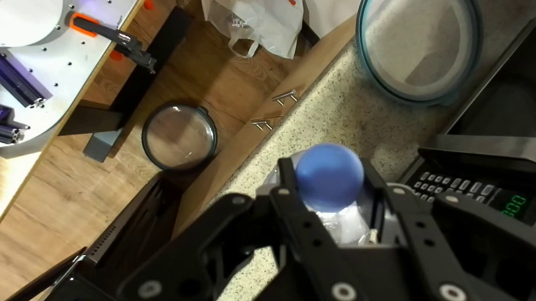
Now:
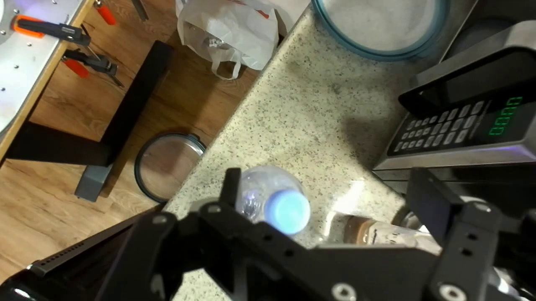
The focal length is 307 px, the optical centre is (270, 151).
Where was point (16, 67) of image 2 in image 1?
[69, 63]
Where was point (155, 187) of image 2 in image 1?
[160, 154]
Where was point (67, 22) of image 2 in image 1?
[120, 23]
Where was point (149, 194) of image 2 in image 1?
[154, 160]
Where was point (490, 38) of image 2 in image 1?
[509, 138]
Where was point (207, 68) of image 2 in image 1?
[223, 42]
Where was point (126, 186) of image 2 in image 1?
[132, 149]
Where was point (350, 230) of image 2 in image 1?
hidden
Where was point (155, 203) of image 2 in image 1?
[159, 169]
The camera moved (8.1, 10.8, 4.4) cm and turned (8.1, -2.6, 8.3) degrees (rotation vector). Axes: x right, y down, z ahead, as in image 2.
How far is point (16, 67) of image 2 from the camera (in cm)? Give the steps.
Same point in image 1: (69, 63)
Lens distortion: small
With the camera's turn undone = (69, 63) rotated by (-8.1, 2.6, -8.3) degrees = (86, 137)
Disparity in x = 86 − 16 = 70 px
Pixels from centre = 86 − 270 = -184 px
Depth = (focal length × move right − pixels from centre × move ahead) / disparity = (307 × 8.1 − (-184) × 4.4) / 70 = (2486.7 − (-809.6)) / 70 = 3296.3 / 70 = 47.1 cm
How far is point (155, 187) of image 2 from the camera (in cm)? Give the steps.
Same point in image 1: (160, 154)
Lens distortion: small
With the camera's turn undone = (160, 154) rotated by (-8.1, 2.6, -8.3) degrees = (179, 212)
Disparity in y = 212 − 187 = 25 px
Pixels from centre = 212 − 151 = 61 px
Depth = (focal length × move down − pixels from centre × move ahead) / disparity = (307 × 10.8 − 61 × 4.4) / 25 = (3315.6 − 268.4) / 25 = 3047.2 / 25 = 121.9 cm
